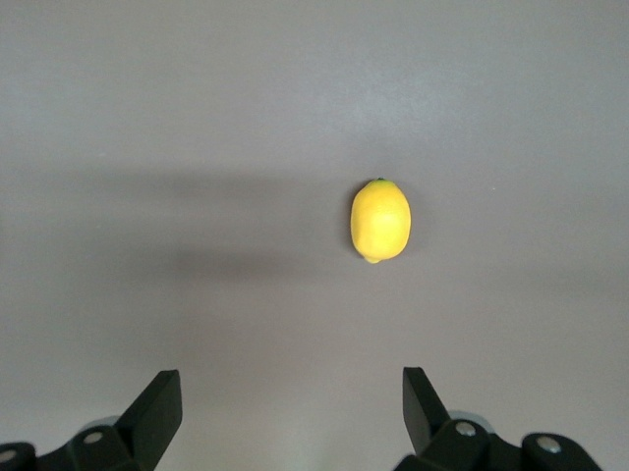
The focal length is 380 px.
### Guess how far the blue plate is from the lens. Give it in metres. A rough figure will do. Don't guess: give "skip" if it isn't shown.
skip

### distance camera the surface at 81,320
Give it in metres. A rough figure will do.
0.46

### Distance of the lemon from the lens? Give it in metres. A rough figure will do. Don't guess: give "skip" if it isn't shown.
0.38

